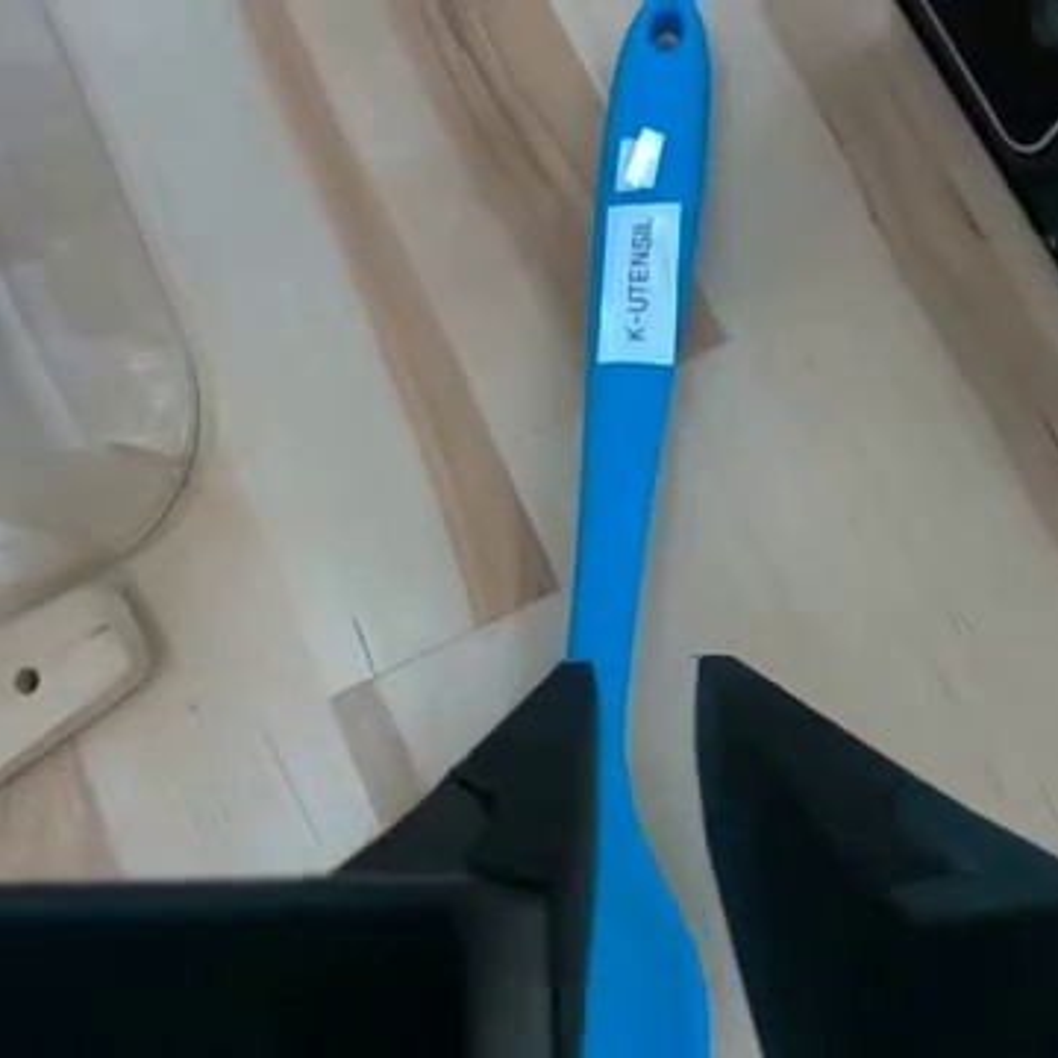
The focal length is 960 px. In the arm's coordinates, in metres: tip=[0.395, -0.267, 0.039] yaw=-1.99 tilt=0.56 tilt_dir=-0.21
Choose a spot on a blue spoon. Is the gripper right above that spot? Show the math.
Blue spoon: pixel (615, 504)
Spot straight below the gripper: (667, 712)
Offset right in the picture ~ -0.007 m
Offset up in the picture ~ 0.031 m
Picture right, in the arm's axes = (cos(yaw), sin(yaw)) = (cos(-1.99), sin(-1.99)) = (-0.407, -0.913)
Picture up, in the arm's axes = (-sin(yaw), cos(yaw)) = (0.913, -0.407)
Move = offset right * picture right + offset up * picture up = -0.007 * (-0.407, -0.913) + 0.031 * (0.913, -0.407) = (0.031, -0.006) m
Goal = tip + move = (0.395, -0.267) + (0.031, -0.006) = (0.426, -0.273) m
Distance to move = sqrt(0.031**2 + (-0.006)**2) = 0.032 m
Lined up (within 0.02 m)? 0.032 >= 0.02, so no
